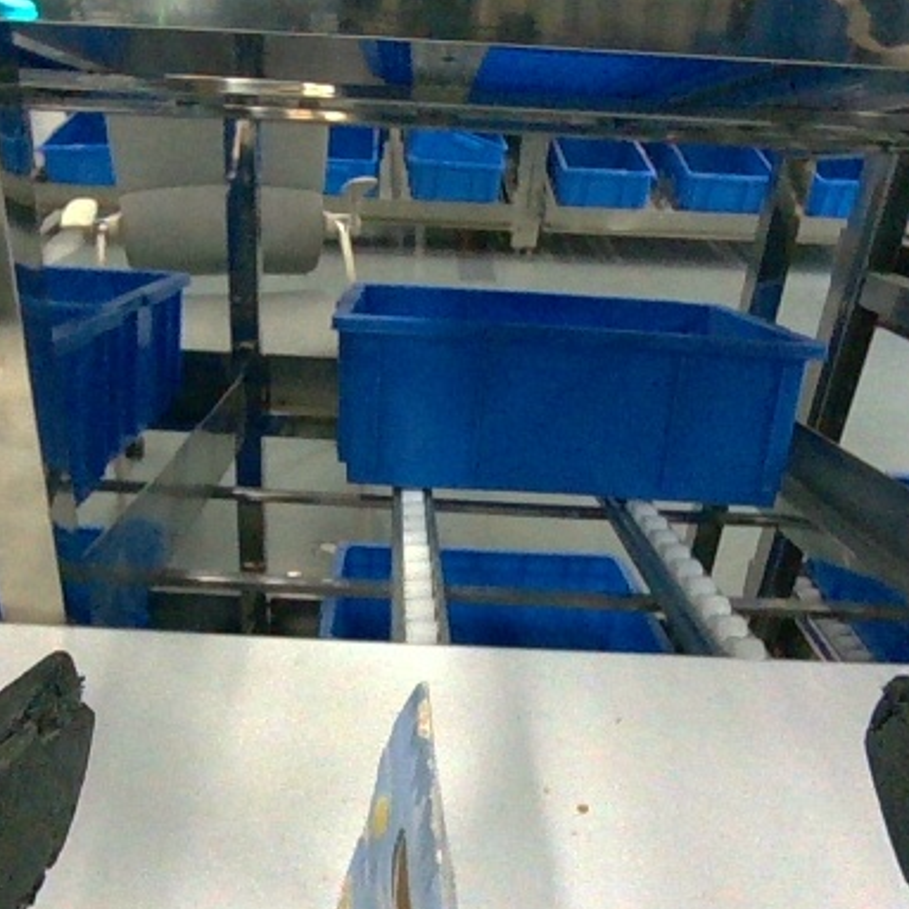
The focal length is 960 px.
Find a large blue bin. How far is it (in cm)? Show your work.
Position in the image: (473, 388)
Endpoints: (341, 382), (794, 406)
Size in the image = sqrt((794 - 341)^2 + (406 - 382)^2) = 454 px
Real size ≈ 43.6 cm
Depth = focal length * real size / size in the image = 960 * 43.6 / 454 = 92.2 cm
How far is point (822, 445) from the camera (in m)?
0.998
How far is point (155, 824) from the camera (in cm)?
41.8
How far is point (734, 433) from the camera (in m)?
0.926
